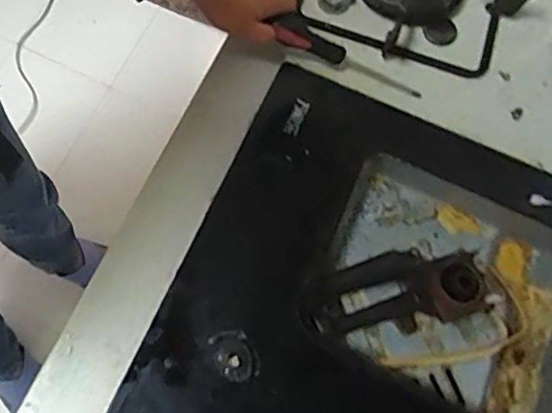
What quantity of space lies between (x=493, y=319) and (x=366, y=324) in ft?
0.426

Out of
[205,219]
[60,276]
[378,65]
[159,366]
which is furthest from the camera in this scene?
[60,276]

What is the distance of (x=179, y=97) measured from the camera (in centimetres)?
146.2

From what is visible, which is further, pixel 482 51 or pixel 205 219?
pixel 482 51

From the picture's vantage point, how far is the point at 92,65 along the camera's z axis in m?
1.460

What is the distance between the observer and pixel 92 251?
132.5cm

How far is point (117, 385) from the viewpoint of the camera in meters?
0.567

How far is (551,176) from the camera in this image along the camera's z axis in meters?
0.700

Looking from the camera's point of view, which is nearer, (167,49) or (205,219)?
(205,219)

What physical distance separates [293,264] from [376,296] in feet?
0.362

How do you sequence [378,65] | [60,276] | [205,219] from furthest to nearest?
1. [60,276]
2. [378,65]
3. [205,219]

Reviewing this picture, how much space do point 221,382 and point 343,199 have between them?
232mm

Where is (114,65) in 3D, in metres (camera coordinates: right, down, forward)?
(-0.436, -0.380, 1.480)

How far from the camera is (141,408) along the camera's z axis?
1.816 feet

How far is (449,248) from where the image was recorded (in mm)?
716

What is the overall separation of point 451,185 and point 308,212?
161mm

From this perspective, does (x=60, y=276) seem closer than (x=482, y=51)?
No

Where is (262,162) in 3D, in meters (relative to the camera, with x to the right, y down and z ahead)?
(-0.019, -0.052, 0.656)

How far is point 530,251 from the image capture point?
2.410 feet

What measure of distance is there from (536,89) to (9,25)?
3.936 ft

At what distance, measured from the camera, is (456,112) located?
709 millimetres

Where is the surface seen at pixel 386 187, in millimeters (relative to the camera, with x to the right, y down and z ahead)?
(121, -28, 722)

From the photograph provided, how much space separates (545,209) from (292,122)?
27.4 cm
